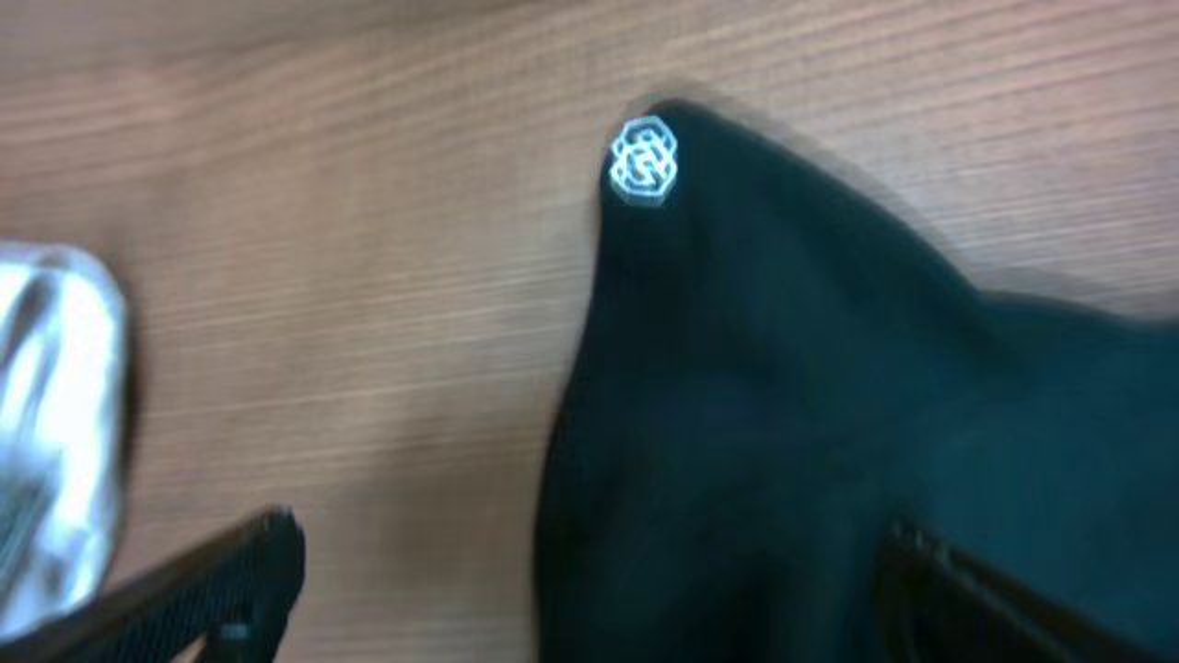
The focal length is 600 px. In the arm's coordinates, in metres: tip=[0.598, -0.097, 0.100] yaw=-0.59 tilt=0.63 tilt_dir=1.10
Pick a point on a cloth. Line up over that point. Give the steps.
Cloth: at (63, 332)
Spot straight below the gripper: (613, 490)
Error right in the image ≈ -0.181 m
Error up in the image ≈ 0.049 m
Image right, in the arm's axes = (cos(yaw), sin(yaw)) = (cos(-0.59), sin(-0.59)) = (0.831, -0.556)
Image up, in the arm's axes = (-sin(yaw), cos(yaw)) = (0.556, 0.831)
Move = error right × image right + error up × image up = -0.181 × (0.831, -0.556) + 0.049 × (0.556, 0.831) = (-0.123, 0.141) m
New position = tip + move = (0.598, -0.097) + (-0.123, 0.141) = (0.475, 0.044) m
Length of the move = √((-0.123)² + 0.141²) = 0.187 m
Already lined up (within 0.02 m)? 0.187 ≥ 0.02, so no
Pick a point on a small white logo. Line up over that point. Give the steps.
Small white logo: at (645, 168)
Spot straight below the gripper: (613, 490)
Error right in the image ≈ 0.011 m
Error up in the image ≈ 0.105 m
Image right, in the arm's axes = (cos(yaw), sin(yaw)) = (cos(-0.59), sin(-0.59)) = (0.831, -0.556)
Image up, in the arm's axes = (-sin(yaw), cos(yaw)) = (0.556, 0.831)
Move = error right × image right + error up × image up = 0.011 × (0.831, -0.556) + 0.105 × (0.556, 0.831) = (0.068, 0.081) m
New position = tip + move = (0.598, -0.097) + (0.068, 0.081) = (0.666, -0.016) m
Length of the move = √(0.068² + 0.081²) = 0.106 m
Already lined up (within 0.02 m)? 0.106 ≥ 0.02, so no
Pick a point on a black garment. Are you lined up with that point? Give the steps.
Black garment: at (817, 396)
Spot straight below the gripper: (613, 490)
Error right in the image ≈ 0.063 m
Error up in the image ≈ 0.029 m
Image right, in the arm's axes = (cos(yaw), sin(yaw)) = (cos(-0.59), sin(-0.59)) = (0.831, -0.556)
Image up, in the arm's axes = (-sin(yaw), cos(yaw)) = (0.556, 0.831)
Move = error right × image right + error up × image up = 0.063 × (0.831, -0.556) + 0.029 × (0.556, 0.831) = (0.068, -0.011) m
New position = tip + move = (0.598, -0.097) + (0.068, -0.011) = (0.666, -0.108) m
Length of the move = √(0.068² + (-0.011)²) = 0.069 m
Lined up (within 0.02 m)? 0.069 ≥ 0.02, so no
